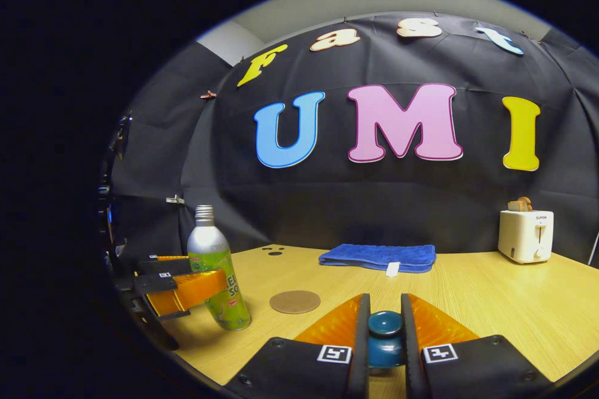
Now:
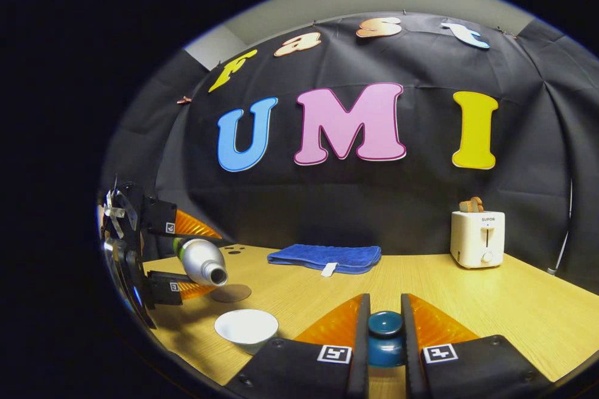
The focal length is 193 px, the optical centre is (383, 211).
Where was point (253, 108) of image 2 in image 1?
[296, 102]
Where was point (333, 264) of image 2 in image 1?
[396, 264]
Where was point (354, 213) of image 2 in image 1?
[410, 211]
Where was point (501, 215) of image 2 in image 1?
[550, 214]
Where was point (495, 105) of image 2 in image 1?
[538, 111]
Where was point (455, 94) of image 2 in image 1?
[504, 99]
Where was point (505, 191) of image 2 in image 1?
[546, 191]
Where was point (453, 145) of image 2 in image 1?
[503, 147]
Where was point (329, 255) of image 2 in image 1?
[387, 255]
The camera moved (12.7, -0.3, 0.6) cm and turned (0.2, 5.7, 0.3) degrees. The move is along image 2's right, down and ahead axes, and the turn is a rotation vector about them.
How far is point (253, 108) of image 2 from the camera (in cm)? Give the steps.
Match in image 1: (296, 102)
Lens distortion: too large to triangulate
Depth ≈ 53.2 cm
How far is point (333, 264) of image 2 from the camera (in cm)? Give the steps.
Match in image 1: (396, 264)
Lens distortion: too large to triangulate
Depth ≈ 53.1 cm
